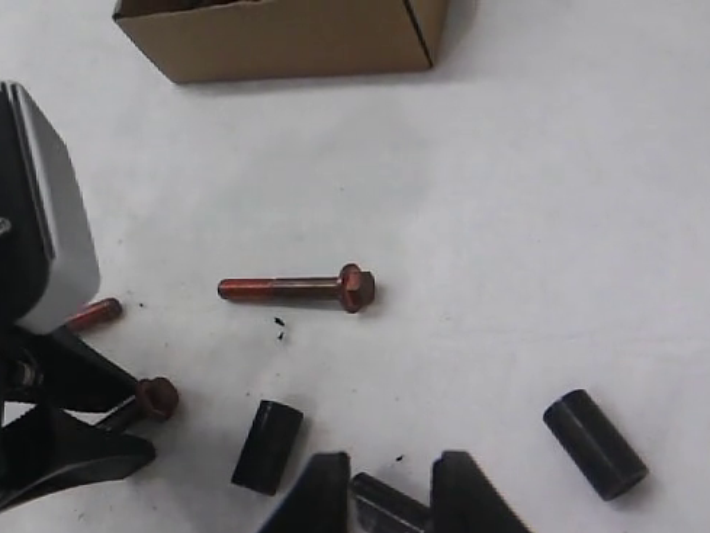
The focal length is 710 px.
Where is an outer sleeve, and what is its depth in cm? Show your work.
Position in the image: (596, 446)
Opposite edges: (558, 400), (630, 490)
Apparent size = sqrt((630 - 558)**2 + (490 - 400)**2) = 115 px
Physical size ~ 3.6 cm
Depth = focal length * physical size / apparent size = 710 * 3.6 / 115 = 22.2 cm
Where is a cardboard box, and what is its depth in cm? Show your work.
Position in the image: (279, 32)
Opposite edges: (131, 42), (440, 42)
Apparent size = 440 - 131 = 309 px
Physical size ~ 15.3 cm
Depth = focal length * physical size / apparent size = 710 * 15.3 / 309 = 35.2 cm
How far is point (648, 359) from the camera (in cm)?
24.8
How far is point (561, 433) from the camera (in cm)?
23.7
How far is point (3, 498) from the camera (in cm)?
21.6
